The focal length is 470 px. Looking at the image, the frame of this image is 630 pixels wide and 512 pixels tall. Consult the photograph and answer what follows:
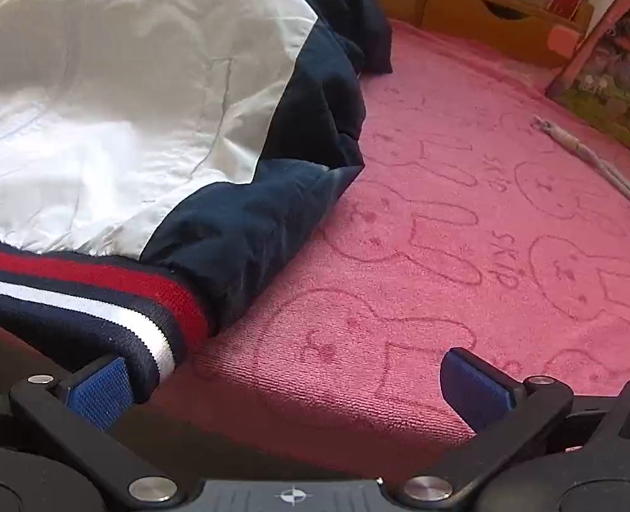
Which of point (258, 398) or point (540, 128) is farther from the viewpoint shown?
point (540, 128)

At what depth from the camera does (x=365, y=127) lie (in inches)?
14.40

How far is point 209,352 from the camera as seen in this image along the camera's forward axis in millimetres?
199

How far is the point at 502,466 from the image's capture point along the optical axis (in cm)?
6.4

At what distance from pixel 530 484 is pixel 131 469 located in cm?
5.8

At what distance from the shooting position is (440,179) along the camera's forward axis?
32.5 cm

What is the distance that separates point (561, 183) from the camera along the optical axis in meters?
0.36

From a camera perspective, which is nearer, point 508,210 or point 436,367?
point 436,367

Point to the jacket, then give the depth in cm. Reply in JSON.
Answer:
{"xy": [132, 123], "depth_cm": 29.0}

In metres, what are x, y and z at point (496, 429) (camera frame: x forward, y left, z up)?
(0.074, -0.032, -0.030)

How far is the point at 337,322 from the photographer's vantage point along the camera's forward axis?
0.724 ft

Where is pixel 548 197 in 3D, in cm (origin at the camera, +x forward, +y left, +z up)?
(33.6, -18.4, 4.5)

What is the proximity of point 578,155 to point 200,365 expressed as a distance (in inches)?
15.84

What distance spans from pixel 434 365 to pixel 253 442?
0.297ft

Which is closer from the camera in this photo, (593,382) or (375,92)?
(593,382)

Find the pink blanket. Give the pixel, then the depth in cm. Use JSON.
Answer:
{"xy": [502, 248], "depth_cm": 27.9}

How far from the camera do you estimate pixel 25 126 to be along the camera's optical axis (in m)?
0.28

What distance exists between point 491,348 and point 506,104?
0.34 meters

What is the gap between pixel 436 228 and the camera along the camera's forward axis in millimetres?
284
